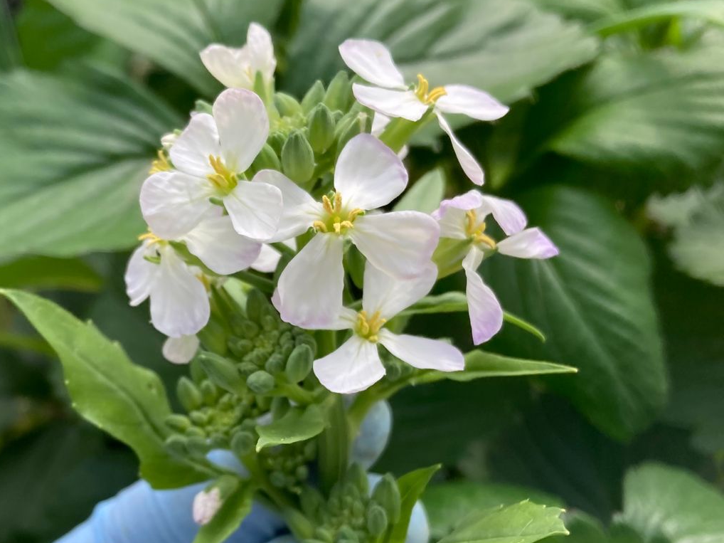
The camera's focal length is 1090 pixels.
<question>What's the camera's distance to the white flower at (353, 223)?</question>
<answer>Around 14.8 centimetres.</answer>
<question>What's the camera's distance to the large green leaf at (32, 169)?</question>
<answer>Around 27.3 centimetres.</answer>
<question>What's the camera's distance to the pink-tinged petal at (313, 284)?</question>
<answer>Around 14.8 centimetres.</answer>
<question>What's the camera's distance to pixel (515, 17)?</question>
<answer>Around 25.9 centimetres.</answer>
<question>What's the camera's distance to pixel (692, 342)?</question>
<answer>Around 27.7 centimetres.</answer>
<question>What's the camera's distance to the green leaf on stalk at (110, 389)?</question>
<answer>Around 17.3 centimetres.</answer>
